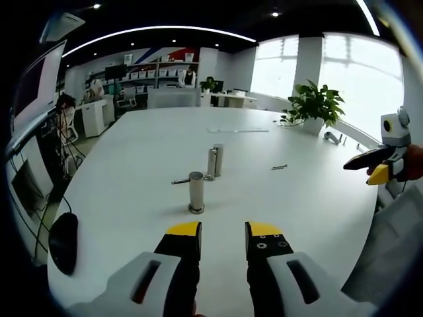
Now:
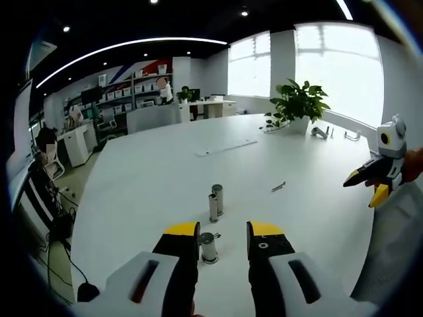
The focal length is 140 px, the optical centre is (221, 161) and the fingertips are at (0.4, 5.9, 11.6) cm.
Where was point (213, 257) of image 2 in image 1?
[199, 207]
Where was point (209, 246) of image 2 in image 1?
[198, 184]
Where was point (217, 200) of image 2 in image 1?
[216, 157]
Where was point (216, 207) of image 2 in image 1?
[214, 164]
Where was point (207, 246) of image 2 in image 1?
[195, 183]
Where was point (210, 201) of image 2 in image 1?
[209, 154]
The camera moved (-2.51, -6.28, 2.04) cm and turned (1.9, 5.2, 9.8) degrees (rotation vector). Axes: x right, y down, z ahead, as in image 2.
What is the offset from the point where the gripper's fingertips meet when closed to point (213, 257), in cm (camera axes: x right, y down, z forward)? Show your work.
Match in image 1: (199, 207)
Lens distortion: too large to triangulate
Depth by eye ~ 16.8 cm
Right of the camera ~ -1.2 cm
Down from the camera ~ 14.0 cm
Offset = (right, down, depth) - fingertips = (-1.2, 14.0, 16.8) - (0.4, 5.9, 11.6) = (-1.6, 8.1, 5.2) cm
Is that point where the fingertips would close? no
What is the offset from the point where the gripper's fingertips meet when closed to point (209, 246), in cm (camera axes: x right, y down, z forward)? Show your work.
Match in image 1: (198, 184)
Lens distortion: too large to triangulate
Depth by eye ~ 15.0 cm
Right of the camera ~ -1.4 cm
Down from the camera ~ 10.6 cm
Offset = (right, down, depth) - fingertips = (-1.4, 10.6, 15.0) - (0.4, 5.9, 11.6) = (-1.8, 4.7, 3.4) cm
Is that point where the fingertips would close? no
